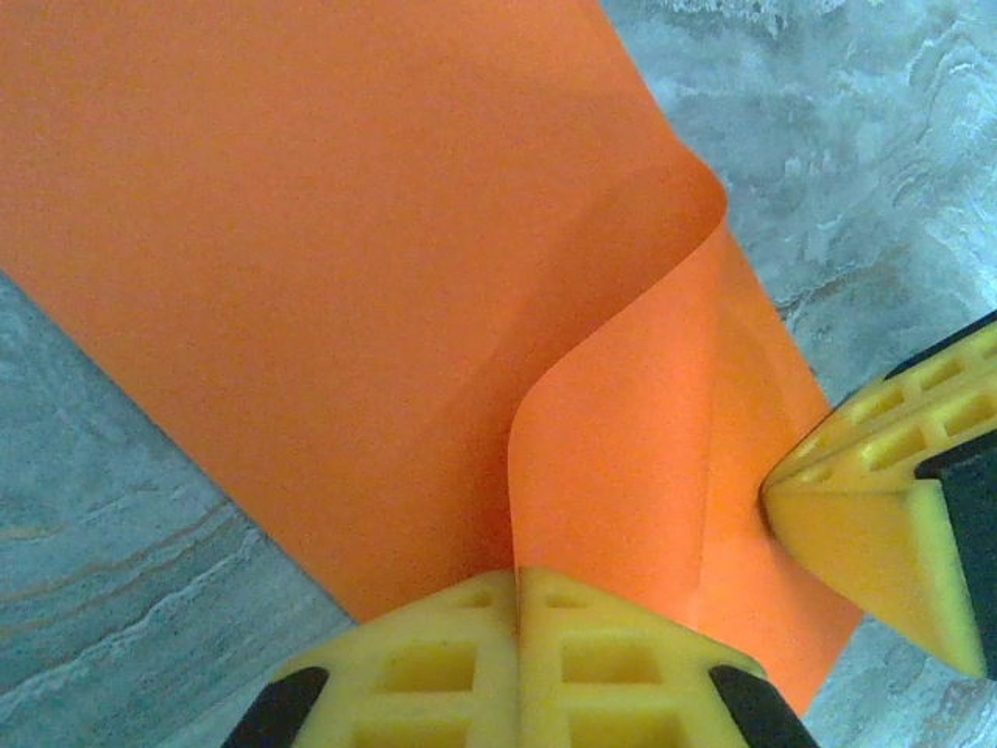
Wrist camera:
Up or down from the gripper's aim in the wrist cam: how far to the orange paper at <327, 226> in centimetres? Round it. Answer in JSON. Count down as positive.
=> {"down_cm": -5}
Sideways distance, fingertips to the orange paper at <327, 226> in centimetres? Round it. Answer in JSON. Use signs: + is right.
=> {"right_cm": -3}
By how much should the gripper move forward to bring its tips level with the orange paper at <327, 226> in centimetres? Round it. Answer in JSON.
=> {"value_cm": 2}
